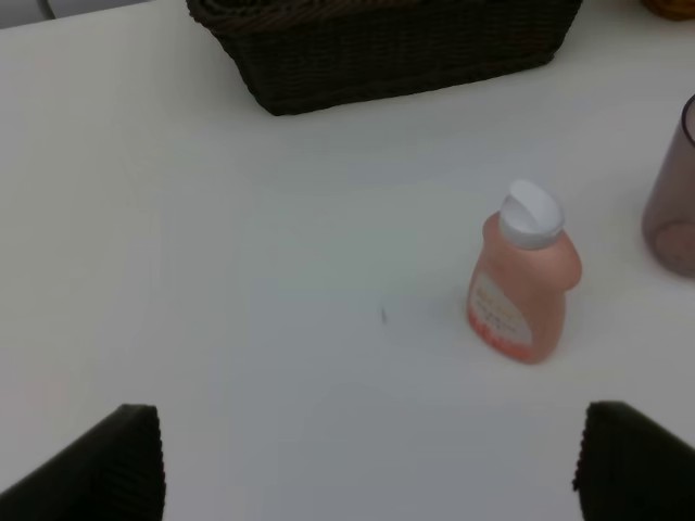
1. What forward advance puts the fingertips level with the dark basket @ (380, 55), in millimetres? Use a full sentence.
The approach-axis offset between the TCP and the dark basket @ (380, 55) is 378 millimetres.
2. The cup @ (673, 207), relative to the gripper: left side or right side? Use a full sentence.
With the gripper as reference, the cup @ (673, 207) sits to the right.
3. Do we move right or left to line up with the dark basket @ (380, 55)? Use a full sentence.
The dark basket @ (380, 55) lies to the gripper's right.
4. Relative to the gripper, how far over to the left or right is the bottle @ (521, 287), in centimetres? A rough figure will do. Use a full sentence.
Laterally, the bottle @ (521, 287) lies away from the gripper tips by 8 centimetres right.
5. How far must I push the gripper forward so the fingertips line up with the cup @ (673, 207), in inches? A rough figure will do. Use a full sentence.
Only counting the approach direction, the cup @ (673, 207) is forward of the fingertip plane by 10 inches.
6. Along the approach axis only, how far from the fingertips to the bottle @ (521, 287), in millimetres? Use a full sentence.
The forward offset of the bottle @ (521, 287) from the gripper's fingertips along the approach axis is 185 millimetres.
